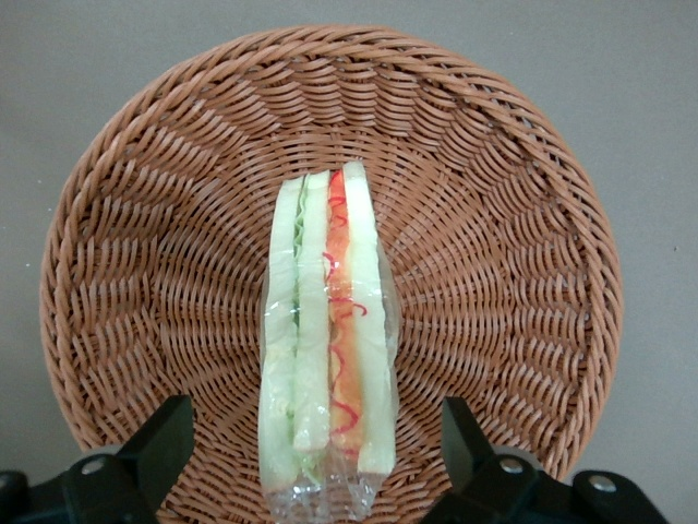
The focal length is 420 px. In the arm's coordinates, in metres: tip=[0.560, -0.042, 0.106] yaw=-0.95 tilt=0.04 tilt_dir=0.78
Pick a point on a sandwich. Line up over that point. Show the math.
Sandwich: at (325, 340)
Going straight down, the gripper lands at: (320, 403)
Error right in the picture ≈ 0.002 m
Error up in the picture ≈ 0.024 m
Picture right, in the arm's axes = (cos(yaw), sin(yaw)) = (cos(-0.95), sin(-0.95)) = (0.582, -0.813)
Picture up, in the arm's axes = (-sin(yaw), cos(yaw)) = (0.813, 0.582)
Move = error right * picture right + error up * picture up = 0.002 * (0.582, -0.813) + 0.024 * (0.813, 0.582) = (0.021, 0.012) m
New position = tip + move = (0.560, -0.042) + (0.021, 0.012) = (0.581, -0.030) m
Distance to move = sqrt(0.021^2 + 0.012^2) = 0.024 m
Lined up before moving (within 0.02 m)? 0.024 >= 0.02, so no
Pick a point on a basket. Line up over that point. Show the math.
Basket: at (502, 274)
Going straight down, the gripper lands at: (320, 403)
Error right in the picture ≈ 0.102 m
Error up in the picture ≈ 0.036 m
Picture right, in the arm's axes = (cos(yaw), sin(yaw)) = (cos(-0.95), sin(-0.95)) = (0.582, -0.813)
Picture up, in the arm's axes = (-sin(yaw), cos(yaw)) = (0.813, 0.582)
Move = error right * picture right + error up * picture up = 0.102 * (0.582, -0.813) + 0.036 * (0.813, 0.582) = (0.089, -0.062) m
New position = tip + move = (0.560, -0.042) + (0.089, -0.062) = (0.649, -0.104) m
Distance to move = sqrt(0.089^2 + (-0.062)^2) = 0.108 m
Lined up before moving (within 0.02 m)? 0.108 >= 0.02, so no
